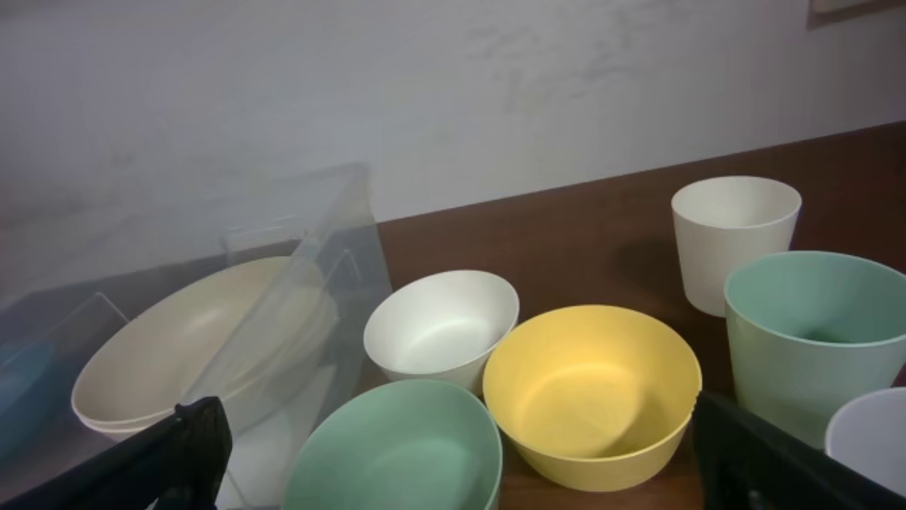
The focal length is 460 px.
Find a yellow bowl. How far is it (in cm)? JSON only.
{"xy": [592, 373], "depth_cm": 31.7}
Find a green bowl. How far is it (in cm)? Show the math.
Pixel: (401, 454)
Opposite edges: (305, 444), (500, 444)
Size in the image = 500 - 305 = 195 px
Real size ~ 11.4 cm
Distance from the camera = focal length * real size / size in the image = 460 * 11.4 / 195 = 26.9 cm
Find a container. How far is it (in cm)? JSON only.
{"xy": [816, 302], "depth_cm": 25.5}
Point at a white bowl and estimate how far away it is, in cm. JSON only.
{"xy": [435, 330], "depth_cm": 40.0}
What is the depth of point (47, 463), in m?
0.378
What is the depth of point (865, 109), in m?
0.524
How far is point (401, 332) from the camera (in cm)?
38.5
